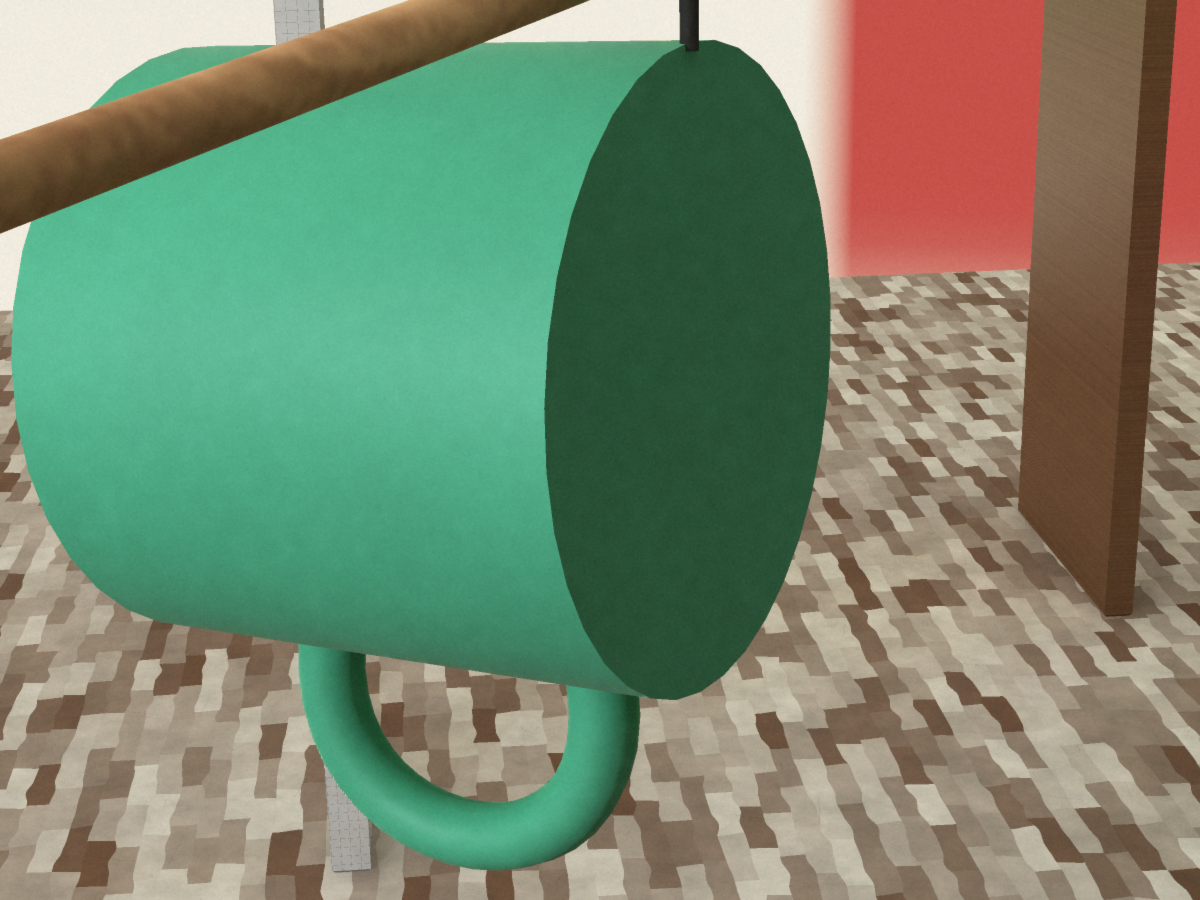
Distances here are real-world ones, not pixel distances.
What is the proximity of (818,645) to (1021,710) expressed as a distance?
0.942 ft

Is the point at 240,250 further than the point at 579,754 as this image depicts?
No

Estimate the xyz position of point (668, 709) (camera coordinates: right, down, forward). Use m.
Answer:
(0.080, 0.302, 2.395)

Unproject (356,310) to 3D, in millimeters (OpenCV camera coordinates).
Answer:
(-28, -16, 237)

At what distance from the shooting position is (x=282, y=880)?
2047mm

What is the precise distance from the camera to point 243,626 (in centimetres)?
27.6

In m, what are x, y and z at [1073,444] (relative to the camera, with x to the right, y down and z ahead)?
(0.625, -0.007, 2.714)

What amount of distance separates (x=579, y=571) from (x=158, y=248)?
67mm

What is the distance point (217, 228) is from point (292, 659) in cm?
233.8

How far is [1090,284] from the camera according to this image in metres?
2.615

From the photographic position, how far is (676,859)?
207.3 cm

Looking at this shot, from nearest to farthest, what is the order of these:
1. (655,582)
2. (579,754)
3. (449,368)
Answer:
1. (449,368)
2. (655,582)
3. (579,754)

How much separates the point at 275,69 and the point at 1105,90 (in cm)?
247.5

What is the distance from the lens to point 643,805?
7.151 ft

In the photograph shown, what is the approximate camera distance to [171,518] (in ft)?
0.849

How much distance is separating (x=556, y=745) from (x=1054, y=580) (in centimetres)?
79.9

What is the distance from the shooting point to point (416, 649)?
261 mm

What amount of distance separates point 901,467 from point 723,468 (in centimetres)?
294.4

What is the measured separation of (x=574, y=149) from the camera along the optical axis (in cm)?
23.2

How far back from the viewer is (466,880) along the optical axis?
204.1 centimetres

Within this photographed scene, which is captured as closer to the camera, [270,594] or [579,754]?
[270,594]

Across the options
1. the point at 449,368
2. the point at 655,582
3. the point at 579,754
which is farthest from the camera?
the point at 579,754
